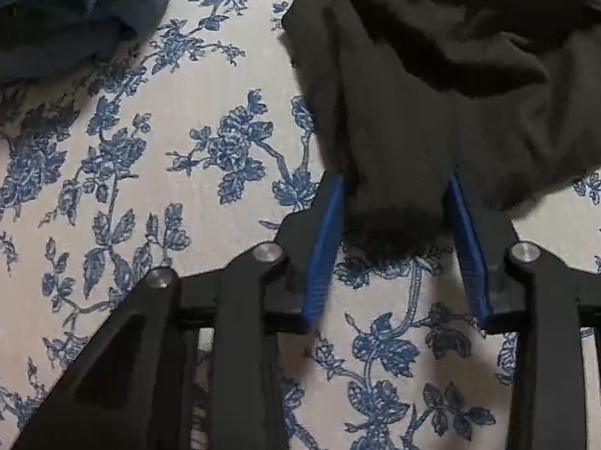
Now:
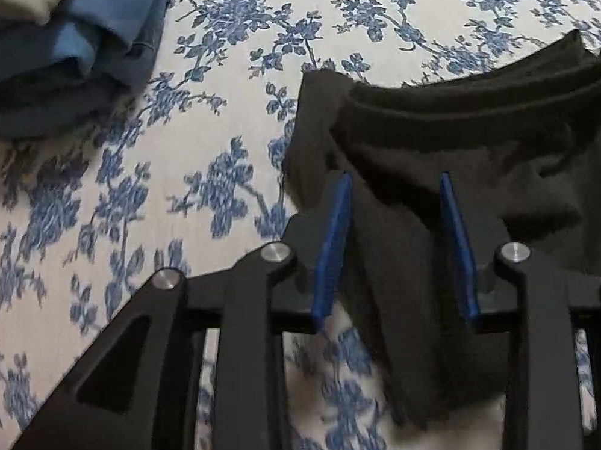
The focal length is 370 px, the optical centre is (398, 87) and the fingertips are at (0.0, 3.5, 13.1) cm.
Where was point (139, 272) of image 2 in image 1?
[127, 240]
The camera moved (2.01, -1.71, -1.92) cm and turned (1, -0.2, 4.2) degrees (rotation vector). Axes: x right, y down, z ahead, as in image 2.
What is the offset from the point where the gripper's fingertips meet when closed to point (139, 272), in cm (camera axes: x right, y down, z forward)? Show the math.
Same point in image 1: (127, 240)
Lens distortion: too large to triangulate
Depth by eye ~ 11.8 cm
Right of the camera ~ -11.4 cm
Down from the camera ~ 8.2 cm
From the fingertips = (right, down, depth) - fingertips = (-11.4, 8.2, 11.8) - (0.0, 3.5, 13.1) = (-11.4, 4.7, -1.3) cm
Would closing now pinch that exact spot? no
